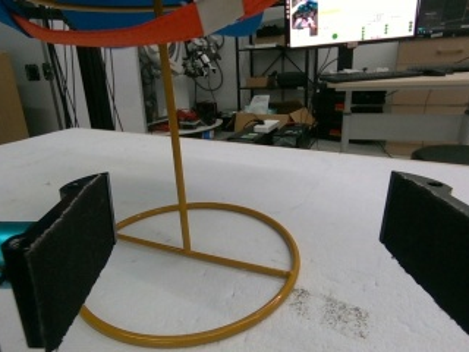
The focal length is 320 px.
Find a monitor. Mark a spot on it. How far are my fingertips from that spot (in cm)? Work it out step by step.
Where the fingertips would meet: at (238, 194), depth ≈ 11.2 cm
Monitor: at (351, 18), depth ≈ 141.2 cm
Ahead = object depth - fingertip depth = 141.2 - 11.2 = 130.0 cm
Right of the fingertips ≈ 60.5 cm
Down from the fingertips ≈ -70.8 cm
Straight-line distance = √(ahead² + right² + down²) = √(130.0² + 60.5² + (-70.8)²) = 159.9 cm
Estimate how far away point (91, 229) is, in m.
0.085
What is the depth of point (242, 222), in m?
0.275
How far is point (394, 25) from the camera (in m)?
1.369
